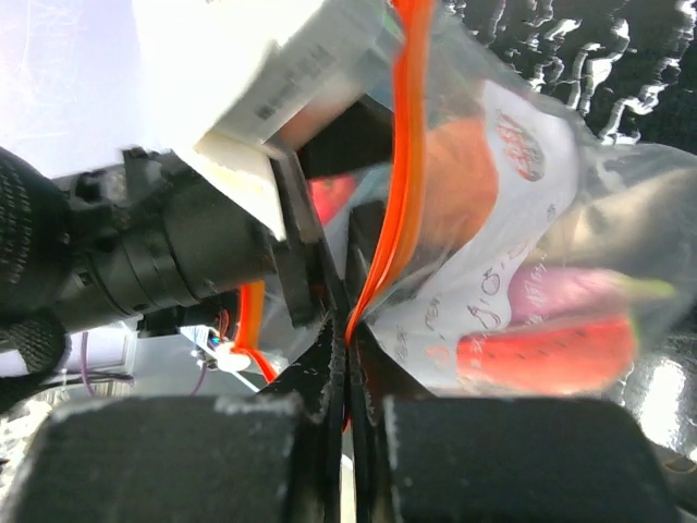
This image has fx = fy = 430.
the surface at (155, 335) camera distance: 55.1 centimetres
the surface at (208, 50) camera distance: 8.6 centimetres
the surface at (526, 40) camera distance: 35.8 centimetres
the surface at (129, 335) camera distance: 85.6 centimetres
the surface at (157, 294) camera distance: 15.0 centimetres
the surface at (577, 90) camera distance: 33.2 centimetres
